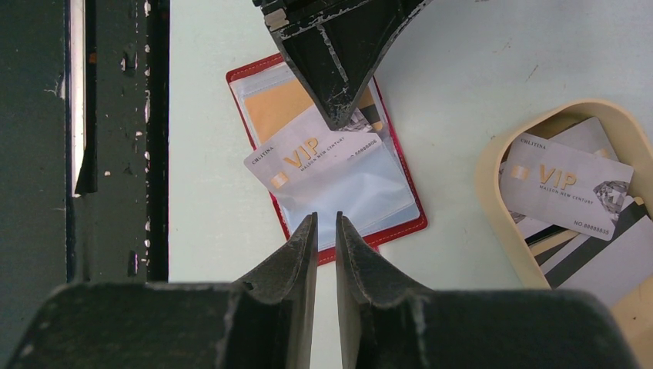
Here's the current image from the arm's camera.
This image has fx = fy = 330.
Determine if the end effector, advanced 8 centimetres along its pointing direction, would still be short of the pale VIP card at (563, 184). no
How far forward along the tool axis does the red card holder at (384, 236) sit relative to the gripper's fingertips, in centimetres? 4.5
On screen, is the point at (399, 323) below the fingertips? yes
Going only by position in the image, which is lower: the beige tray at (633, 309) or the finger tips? the beige tray at (633, 309)
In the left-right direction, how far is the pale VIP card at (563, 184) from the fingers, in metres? 0.161 right
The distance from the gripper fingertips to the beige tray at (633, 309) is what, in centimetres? 26.4
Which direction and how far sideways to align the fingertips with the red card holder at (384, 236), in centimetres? 4.3 right
